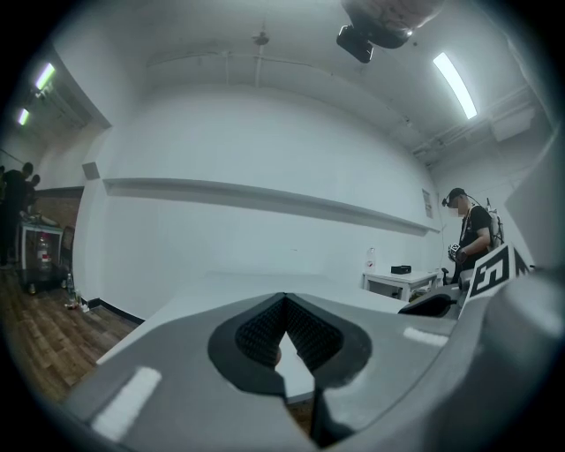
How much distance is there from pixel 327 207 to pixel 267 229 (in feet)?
2.104

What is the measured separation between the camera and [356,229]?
1.345 metres

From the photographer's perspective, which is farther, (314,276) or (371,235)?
(371,235)

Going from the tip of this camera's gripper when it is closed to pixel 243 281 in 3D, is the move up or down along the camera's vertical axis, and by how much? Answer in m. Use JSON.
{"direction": "down", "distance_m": 0.306}

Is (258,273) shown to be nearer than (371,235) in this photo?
Yes

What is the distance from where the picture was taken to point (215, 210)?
3.504 ft

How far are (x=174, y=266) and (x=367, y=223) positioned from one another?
1996 millimetres

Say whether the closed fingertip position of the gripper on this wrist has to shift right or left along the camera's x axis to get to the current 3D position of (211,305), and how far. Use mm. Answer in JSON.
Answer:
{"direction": "left", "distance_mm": 277}

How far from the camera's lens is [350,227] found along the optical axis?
1.331 m

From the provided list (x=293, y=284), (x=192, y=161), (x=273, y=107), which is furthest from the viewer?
(x=273, y=107)

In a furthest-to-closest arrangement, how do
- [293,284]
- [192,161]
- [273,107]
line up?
[273,107] > [192,161] > [293,284]

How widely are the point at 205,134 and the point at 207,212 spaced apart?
0.761 m

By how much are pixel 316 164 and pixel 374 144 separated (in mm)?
1184

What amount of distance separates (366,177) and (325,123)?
0.826m

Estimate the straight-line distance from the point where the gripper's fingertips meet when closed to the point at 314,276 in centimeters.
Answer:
109.1

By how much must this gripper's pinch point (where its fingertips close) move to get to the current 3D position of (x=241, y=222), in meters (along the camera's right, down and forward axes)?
(-0.366, -0.086, 0.994)

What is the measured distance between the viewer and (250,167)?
1073 mm

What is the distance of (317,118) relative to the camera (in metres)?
1.330

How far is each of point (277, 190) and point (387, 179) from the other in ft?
5.016

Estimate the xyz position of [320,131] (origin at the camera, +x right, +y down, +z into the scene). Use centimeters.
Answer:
(41.5, -107.0, 130.3)

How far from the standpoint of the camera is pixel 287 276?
1.041 m

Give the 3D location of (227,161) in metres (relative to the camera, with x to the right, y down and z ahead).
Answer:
(-0.484, -0.552, 1.034)

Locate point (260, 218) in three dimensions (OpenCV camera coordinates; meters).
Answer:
(-0.197, -0.064, 1.144)

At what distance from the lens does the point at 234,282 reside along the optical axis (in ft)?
2.439

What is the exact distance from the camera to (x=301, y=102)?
131.9 cm

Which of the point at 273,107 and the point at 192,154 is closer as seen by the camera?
the point at 192,154

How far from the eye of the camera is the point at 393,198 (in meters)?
1.461
